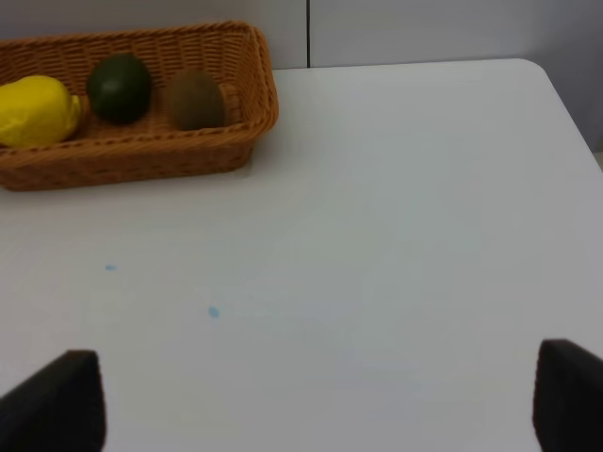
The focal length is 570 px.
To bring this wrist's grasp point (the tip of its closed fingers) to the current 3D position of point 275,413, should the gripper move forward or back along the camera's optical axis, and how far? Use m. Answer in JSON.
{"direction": "forward", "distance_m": 0.273}

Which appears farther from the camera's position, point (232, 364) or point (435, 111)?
point (435, 111)

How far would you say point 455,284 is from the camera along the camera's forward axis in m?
0.47

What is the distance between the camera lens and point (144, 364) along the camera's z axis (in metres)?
0.42

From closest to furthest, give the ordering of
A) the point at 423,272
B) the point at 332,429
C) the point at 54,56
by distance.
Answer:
the point at 332,429, the point at 423,272, the point at 54,56

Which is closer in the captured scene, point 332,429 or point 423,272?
point 332,429

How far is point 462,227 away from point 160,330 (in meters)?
0.27

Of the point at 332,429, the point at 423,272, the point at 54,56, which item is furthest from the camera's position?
the point at 54,56

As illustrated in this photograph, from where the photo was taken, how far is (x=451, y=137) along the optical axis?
0.60 metres

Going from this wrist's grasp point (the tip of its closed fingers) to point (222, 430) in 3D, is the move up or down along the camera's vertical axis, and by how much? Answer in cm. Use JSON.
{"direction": "down", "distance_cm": 10.5}

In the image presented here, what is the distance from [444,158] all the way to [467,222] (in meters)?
0.09

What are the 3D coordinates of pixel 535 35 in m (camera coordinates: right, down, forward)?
(0.274, -0.228, 0.672)

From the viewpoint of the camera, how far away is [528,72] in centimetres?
67.7

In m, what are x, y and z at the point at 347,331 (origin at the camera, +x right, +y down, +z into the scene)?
(0.035, 0.079, 0.436)

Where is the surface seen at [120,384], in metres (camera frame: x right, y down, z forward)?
(-0.129, 0.110, 0.408)

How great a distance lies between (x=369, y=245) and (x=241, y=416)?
185 mm

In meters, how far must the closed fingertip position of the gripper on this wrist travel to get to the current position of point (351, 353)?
0.31

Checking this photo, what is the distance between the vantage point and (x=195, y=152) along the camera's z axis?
51.4 cm

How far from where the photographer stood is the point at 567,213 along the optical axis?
521mm

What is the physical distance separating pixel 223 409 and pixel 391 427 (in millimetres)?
115

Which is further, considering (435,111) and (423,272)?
(435,111)

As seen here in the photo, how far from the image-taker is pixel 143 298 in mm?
458

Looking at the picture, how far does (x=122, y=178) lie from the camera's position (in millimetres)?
541

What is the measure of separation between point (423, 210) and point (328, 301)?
13.7 centimetres

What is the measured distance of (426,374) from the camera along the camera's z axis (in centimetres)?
41.2

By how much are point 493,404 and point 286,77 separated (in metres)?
0.44

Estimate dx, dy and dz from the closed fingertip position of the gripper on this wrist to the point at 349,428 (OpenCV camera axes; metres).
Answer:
(0.027, 0.104, 0.265)
